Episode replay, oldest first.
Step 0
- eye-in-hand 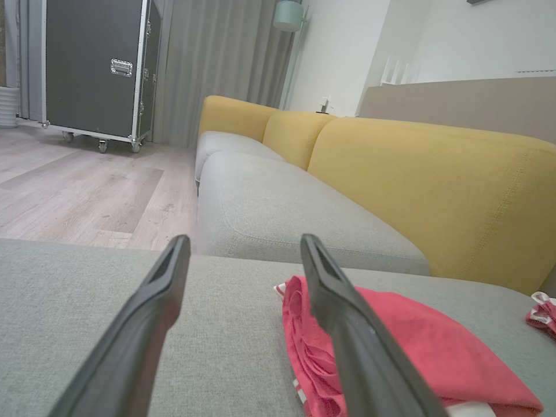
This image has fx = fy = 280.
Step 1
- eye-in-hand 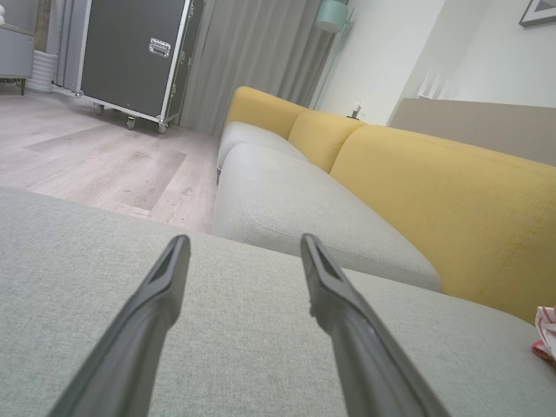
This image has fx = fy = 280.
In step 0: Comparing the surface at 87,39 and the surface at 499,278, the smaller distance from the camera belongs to the surface at 499,278.
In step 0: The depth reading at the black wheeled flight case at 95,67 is 2.00 m.
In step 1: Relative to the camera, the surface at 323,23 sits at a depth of 2.89 m.
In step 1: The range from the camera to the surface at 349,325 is 0.07 m.
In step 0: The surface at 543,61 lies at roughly 1.18 m from the camera.
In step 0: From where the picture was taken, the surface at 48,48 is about 1.85 m away.
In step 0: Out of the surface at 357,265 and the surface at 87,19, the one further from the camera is the surface at 87,19.
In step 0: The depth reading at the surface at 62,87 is 1.98 m.
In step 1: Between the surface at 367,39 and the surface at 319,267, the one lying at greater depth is the surface at 367,39.
